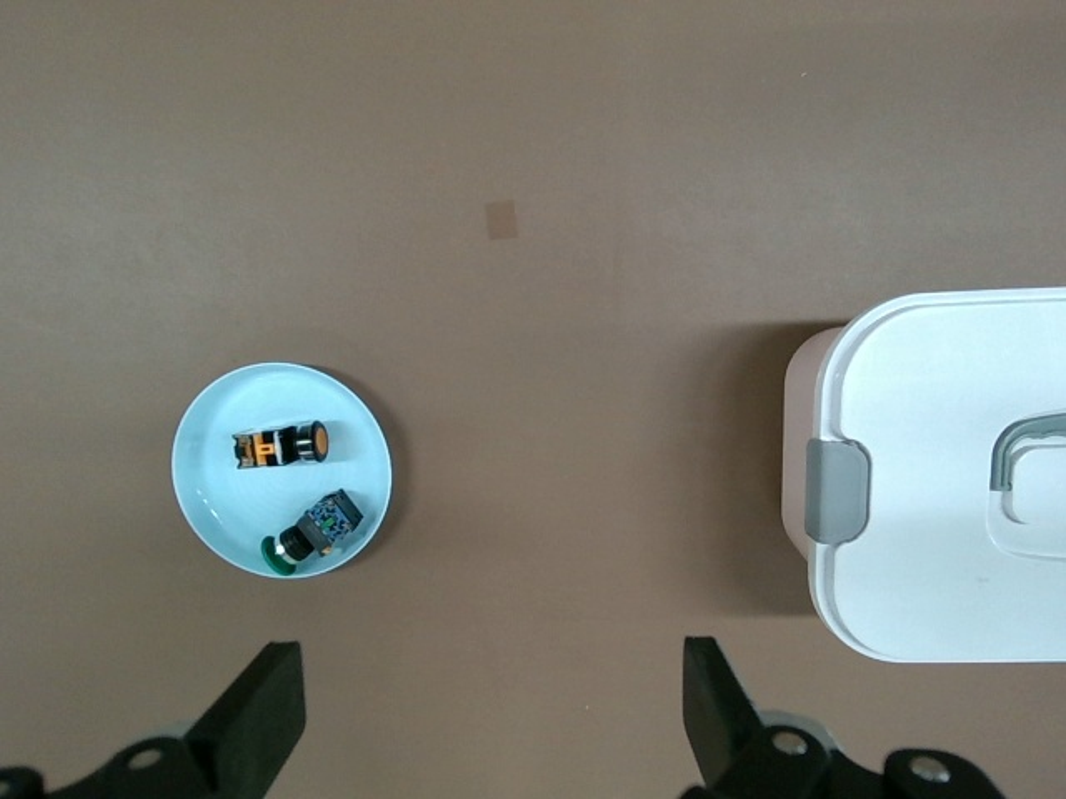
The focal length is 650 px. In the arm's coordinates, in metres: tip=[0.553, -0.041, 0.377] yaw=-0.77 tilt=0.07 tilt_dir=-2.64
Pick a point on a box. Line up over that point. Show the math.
Box: at (950, 473)
Where the gripper would land: (535, 411)
Error right in the picture ~ 0.256 m
Error up in the picture ~ -0.019 m
Picture right, in the arm's axes = (cos(yaw), sin(yaw)) = (cos(-0.77), sin(-0.77)) = (0.718, -0.696)
Picture up, in the arm's axes = (-sin(yaw), cos(yaw)) = (0.696, 0.718)
Move = error right * picture right + error up * picture up = 0.256 * (0.718, -0.696) + (-0.019) * (0.696, 0.718) = (0.171, -0.192) m
New position = tip + move = (0.553, -0.041) + (0.171, -0.192) = (0.724, -0.233) m
Distance to move = sqrt(0.171**2 + (-0.192)**2) = 0.257 m
Lined up to begin with (within 0.02 m)? 0.257 >= 0.02, so no
